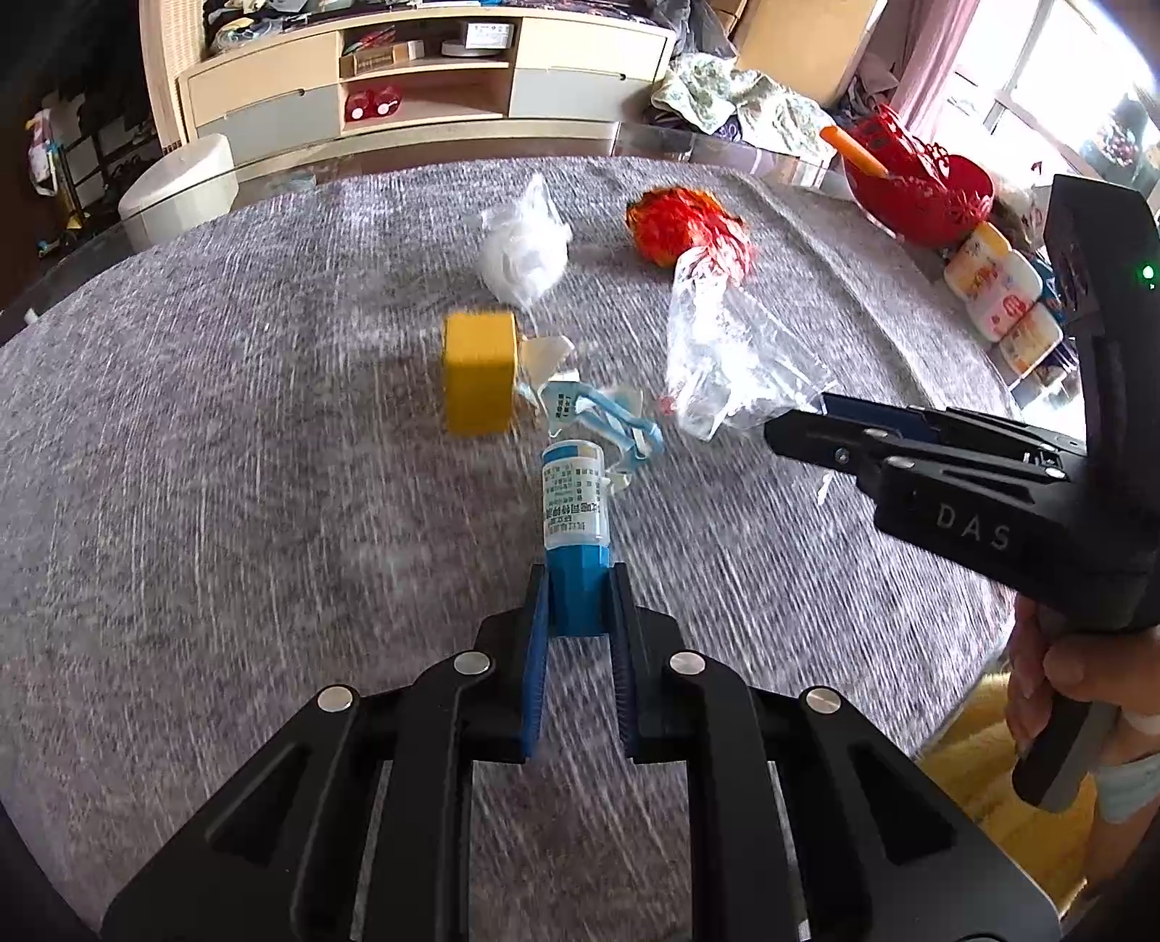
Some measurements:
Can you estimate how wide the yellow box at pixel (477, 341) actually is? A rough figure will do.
0.02 metres
